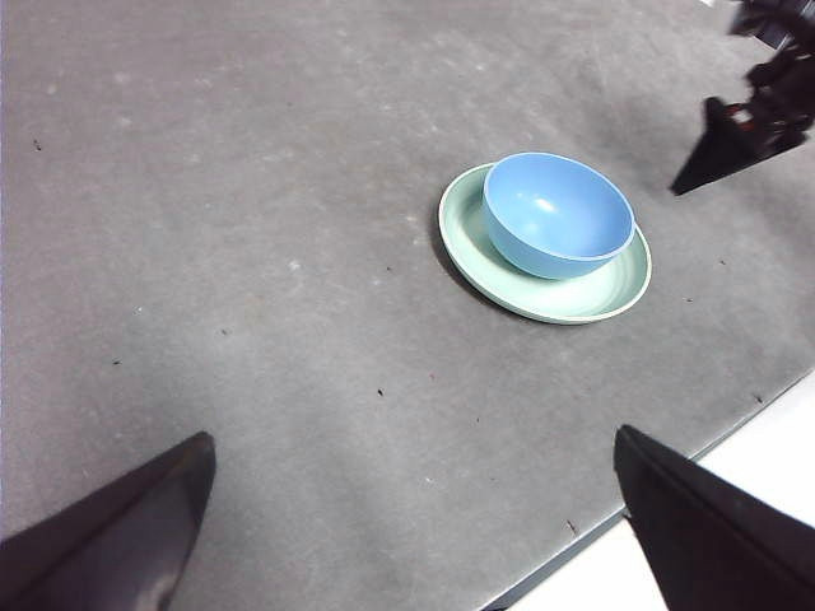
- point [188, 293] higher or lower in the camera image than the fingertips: Higher.
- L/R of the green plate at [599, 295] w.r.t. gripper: Right.
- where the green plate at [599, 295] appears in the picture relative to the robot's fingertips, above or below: Above.
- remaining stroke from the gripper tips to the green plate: 15 inches.
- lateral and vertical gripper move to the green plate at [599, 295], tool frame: Right by 6 inches, down by 4 inches.
